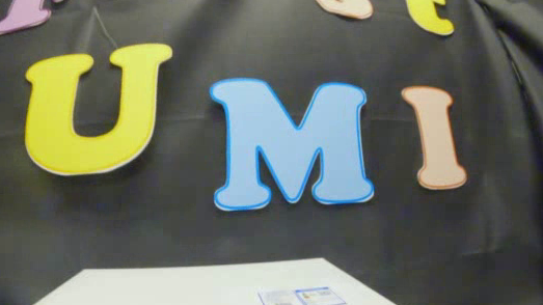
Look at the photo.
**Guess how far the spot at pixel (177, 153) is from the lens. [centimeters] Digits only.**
66

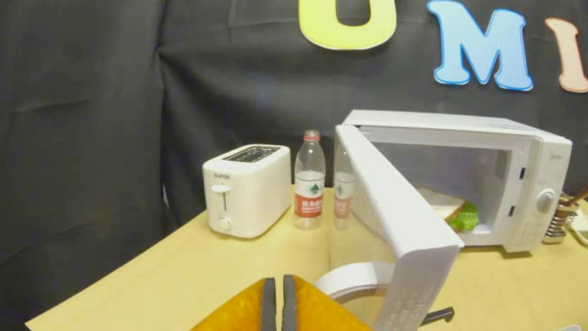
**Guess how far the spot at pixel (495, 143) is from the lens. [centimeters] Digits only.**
38

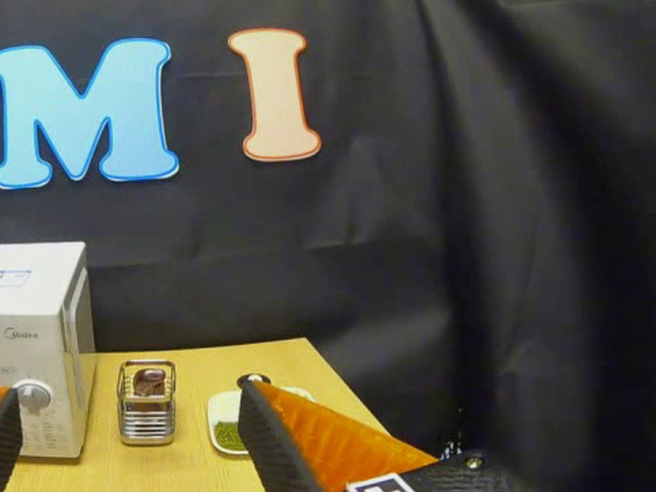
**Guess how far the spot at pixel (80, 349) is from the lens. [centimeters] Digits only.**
45

